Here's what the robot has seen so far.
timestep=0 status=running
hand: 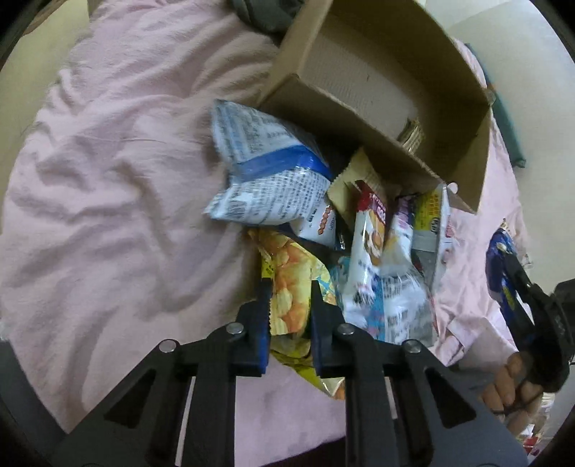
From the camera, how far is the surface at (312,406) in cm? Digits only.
16.0
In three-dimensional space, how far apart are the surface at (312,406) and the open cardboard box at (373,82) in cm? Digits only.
36.1
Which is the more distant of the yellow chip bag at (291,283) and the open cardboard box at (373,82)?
open cardboard box
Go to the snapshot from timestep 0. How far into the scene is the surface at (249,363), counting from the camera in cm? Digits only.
6.4
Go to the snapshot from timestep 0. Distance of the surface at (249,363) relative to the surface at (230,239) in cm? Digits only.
10.0
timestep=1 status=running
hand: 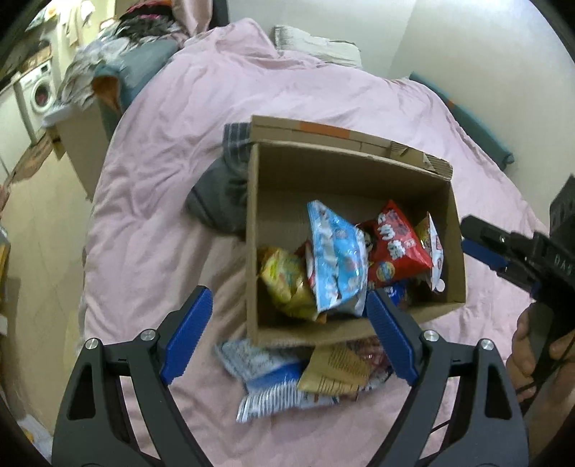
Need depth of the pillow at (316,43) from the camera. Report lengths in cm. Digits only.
105.4
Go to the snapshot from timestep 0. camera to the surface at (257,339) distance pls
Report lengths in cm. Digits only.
7.4
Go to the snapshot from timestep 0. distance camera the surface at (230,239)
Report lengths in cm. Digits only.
15.2
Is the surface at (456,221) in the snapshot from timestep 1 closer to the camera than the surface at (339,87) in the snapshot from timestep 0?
No.
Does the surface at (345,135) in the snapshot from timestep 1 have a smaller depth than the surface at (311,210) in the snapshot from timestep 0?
No.
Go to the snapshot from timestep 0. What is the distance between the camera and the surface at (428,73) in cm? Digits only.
20.4
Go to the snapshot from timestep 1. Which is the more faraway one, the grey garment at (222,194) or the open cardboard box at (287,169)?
grey garment
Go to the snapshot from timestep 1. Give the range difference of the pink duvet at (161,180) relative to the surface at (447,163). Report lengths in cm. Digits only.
4.7
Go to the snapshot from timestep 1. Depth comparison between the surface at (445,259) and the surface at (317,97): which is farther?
surface at (317,97)
